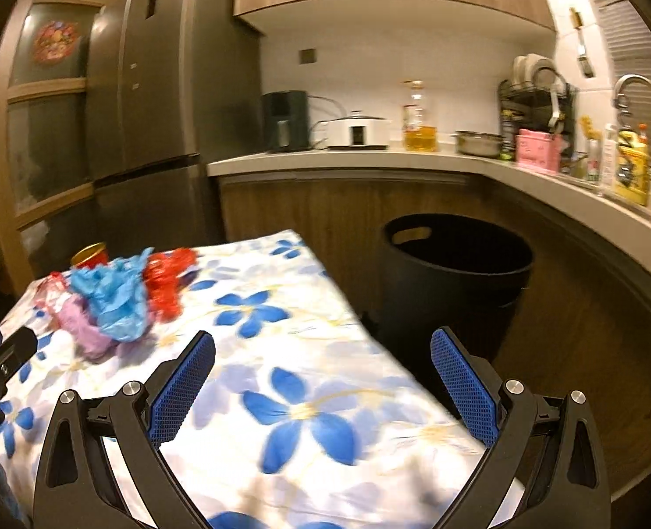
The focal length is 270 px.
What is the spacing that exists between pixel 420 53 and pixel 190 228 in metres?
1.392

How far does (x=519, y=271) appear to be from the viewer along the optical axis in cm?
23.2

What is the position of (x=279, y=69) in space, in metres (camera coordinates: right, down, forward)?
(-0.251, -1.068, 1.167)

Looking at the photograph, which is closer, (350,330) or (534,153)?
(350,330)

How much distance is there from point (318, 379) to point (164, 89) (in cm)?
101.7

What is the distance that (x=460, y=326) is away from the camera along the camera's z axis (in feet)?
0.880

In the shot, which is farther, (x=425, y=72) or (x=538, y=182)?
(x=425, y=72)

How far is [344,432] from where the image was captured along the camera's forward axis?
0.174 metres

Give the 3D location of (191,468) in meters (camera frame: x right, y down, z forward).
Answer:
(-0.099, 0.154, 0.137)

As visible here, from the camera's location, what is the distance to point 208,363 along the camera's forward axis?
103mm

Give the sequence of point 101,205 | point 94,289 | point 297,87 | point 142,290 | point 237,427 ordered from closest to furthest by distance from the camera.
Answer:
point 237,427
point 94,289
point 142,290
point 101,205
point 297,87

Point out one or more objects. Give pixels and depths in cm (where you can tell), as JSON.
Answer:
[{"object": "red crumpled bag", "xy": [165, 278], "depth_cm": 30.5}, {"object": "curved kitchen counter", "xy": [414, 161], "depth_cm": 76.9}, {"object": "sink tap", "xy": [635, 78]}, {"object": "black trash bin", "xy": [454, 278], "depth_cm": 24.5}]

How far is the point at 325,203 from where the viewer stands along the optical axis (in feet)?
2.968

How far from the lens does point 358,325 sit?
1.002 feet

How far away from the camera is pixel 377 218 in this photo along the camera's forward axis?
0.892 m

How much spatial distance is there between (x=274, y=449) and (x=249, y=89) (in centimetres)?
143.8

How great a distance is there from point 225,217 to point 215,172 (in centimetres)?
18.5

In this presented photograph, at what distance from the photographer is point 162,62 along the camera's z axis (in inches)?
24.18
